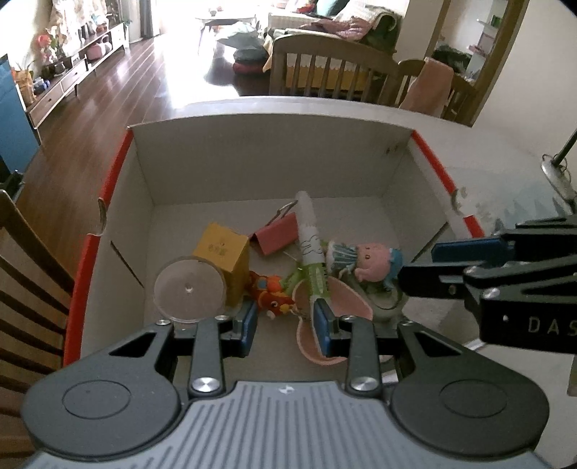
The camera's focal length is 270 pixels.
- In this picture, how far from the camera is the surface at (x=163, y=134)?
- The surface at (x=163, y=134) lies at roughly 0.210 m from the camera.
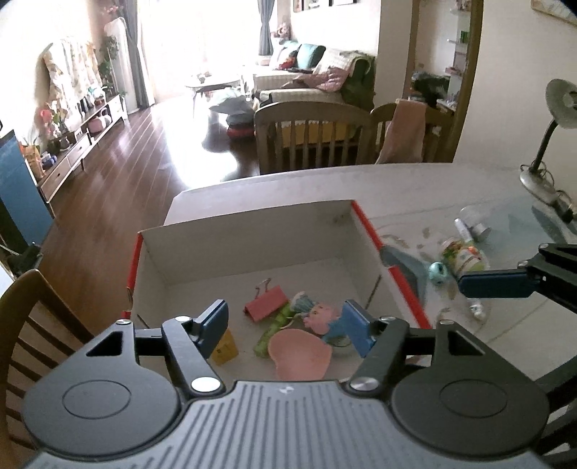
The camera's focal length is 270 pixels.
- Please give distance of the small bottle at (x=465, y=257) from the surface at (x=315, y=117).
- The 3D distance between the small bottle at (x=465, y=257) and the surface at (x=315, y=117) comes to 0.788 m.
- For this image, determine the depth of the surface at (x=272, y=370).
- The picture puts the surface at (x=272, y=370) at a depth of 0.291 m.
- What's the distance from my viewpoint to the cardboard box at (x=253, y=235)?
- The cardboard box at (x=253, y=235) appears at a camera distance of 0.349 m.
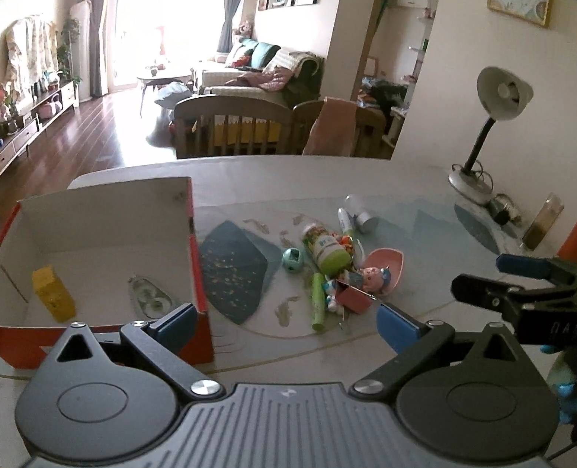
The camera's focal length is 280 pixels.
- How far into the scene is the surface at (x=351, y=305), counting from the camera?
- The z-distance from the camera to the surface at (x=351, y=305) is 0.346 m.
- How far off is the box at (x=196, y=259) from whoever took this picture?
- Relative to the camera, the box at (x=196, y=259) sits at a depth of 0.249 m.
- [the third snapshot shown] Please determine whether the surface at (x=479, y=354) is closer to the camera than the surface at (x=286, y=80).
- Yes.
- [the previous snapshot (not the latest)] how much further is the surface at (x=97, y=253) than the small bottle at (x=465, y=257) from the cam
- Relative to the small bottle at (x=465, y=257), the surface at (x=97, y=253) is further back by 1.109 m.
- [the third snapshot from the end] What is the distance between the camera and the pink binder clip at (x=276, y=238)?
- The depth of the pink binder clip at (x=276, y=238) is 0.247 m.
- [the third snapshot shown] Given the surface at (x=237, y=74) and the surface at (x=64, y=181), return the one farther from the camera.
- When the surface at (x=237, y=74) and the surface at (x=64, y=181) are compared by camera distance, the farther is the surface at (x=237, y=74).
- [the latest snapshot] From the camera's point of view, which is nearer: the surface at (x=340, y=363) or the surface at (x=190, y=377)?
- In the depth comparison of the surface at (x=340, y=363) and the surface at (x=190, y=377), the closer one is the surface at (x=190, y=377).
